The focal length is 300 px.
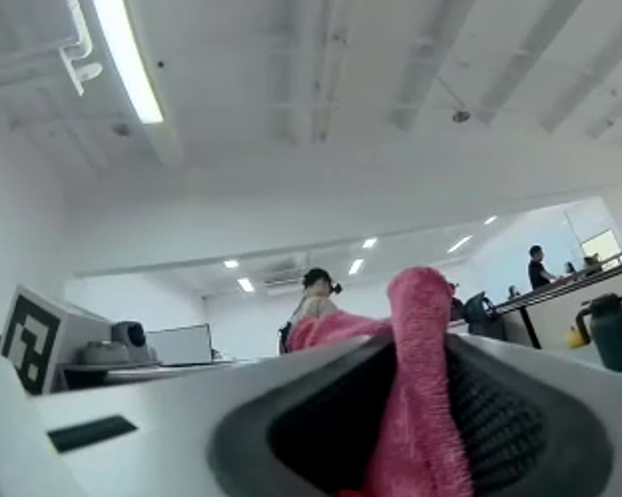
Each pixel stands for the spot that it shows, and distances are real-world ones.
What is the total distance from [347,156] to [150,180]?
2315 millimetres

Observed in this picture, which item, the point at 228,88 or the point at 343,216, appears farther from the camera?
the point at 343,216

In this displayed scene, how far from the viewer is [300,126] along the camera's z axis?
3.199 metres

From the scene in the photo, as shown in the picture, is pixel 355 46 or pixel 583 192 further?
pixel 583 192

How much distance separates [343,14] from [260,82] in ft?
3.685

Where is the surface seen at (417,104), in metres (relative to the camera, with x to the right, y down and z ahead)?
(1.193, -1.701, 3.120)

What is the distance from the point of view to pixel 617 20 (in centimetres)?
172.6

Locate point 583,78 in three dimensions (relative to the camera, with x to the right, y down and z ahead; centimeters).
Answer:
(399.1, -250.3, 275.7)

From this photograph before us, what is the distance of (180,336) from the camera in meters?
4.114

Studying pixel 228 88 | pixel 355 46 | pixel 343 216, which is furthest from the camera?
pixel 343 216

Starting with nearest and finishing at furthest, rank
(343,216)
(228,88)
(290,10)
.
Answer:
(290,10) → (228,88) → (343,216)

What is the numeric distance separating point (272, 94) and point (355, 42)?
3.328 ft

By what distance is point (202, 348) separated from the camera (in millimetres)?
4097

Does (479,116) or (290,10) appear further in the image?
(479,116)

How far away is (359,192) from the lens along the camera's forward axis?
3.427m

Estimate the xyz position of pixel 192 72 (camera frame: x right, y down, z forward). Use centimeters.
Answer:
(-119.7, -152.8, 257.2)

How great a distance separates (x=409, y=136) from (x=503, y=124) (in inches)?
68.37

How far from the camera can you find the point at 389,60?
8.826 ft

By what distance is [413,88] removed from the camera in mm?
3092

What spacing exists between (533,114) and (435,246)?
3.184 meters

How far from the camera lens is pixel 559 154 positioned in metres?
3.638

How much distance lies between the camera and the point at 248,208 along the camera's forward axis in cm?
337.8

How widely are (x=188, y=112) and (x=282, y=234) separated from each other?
5.261 ft
